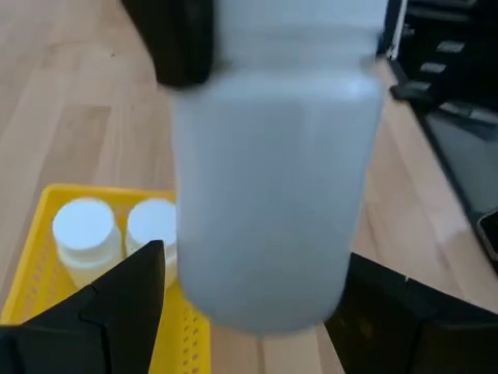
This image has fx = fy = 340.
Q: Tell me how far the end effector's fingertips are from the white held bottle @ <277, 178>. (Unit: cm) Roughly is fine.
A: 6 cm
